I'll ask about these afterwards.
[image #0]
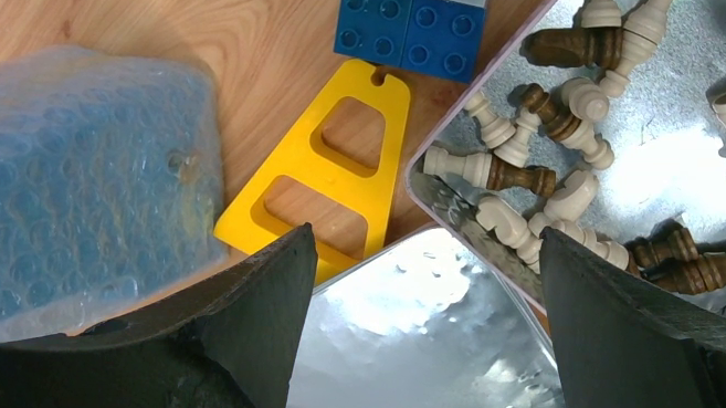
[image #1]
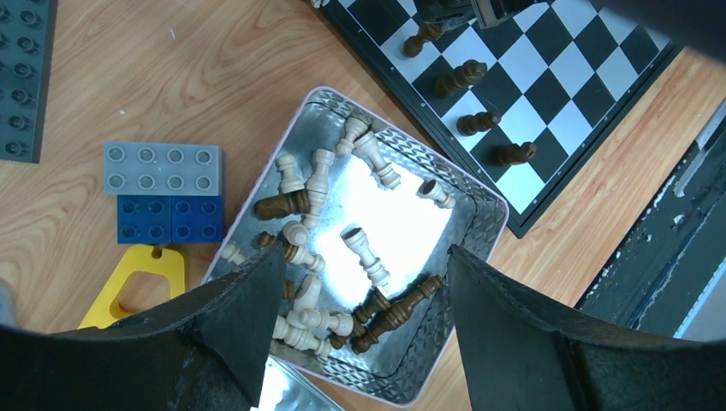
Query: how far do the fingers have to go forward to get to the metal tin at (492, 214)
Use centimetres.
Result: 10
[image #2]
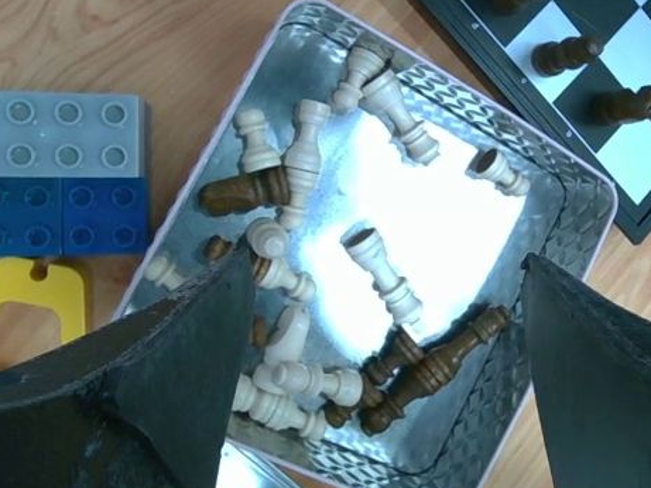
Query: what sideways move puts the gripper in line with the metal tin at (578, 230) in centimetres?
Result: right: 9
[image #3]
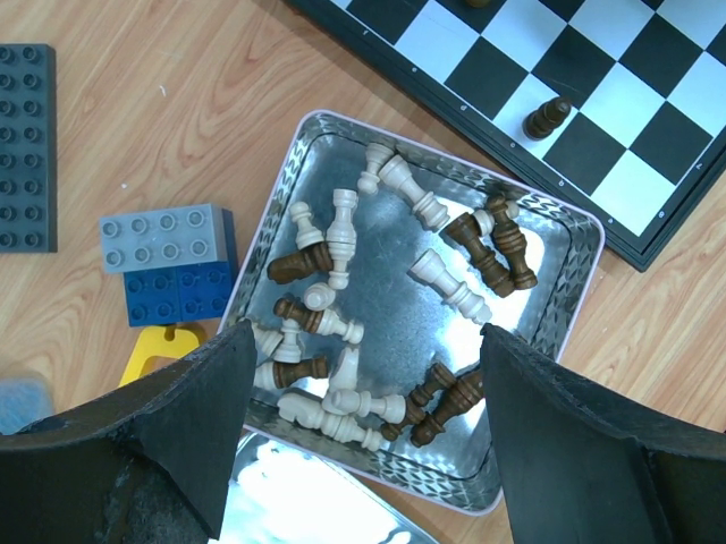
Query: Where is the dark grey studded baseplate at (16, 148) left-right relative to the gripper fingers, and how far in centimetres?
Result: left: 22
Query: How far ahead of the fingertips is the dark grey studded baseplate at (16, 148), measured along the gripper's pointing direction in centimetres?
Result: 17
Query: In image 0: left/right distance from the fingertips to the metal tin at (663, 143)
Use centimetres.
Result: right: 11
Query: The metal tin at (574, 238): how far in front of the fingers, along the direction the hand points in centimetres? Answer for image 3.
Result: 12
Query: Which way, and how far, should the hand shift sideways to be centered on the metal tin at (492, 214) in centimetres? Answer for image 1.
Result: right: 10
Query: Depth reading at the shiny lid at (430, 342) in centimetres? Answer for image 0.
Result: 26
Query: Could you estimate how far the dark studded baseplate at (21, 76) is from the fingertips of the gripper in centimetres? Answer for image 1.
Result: 24
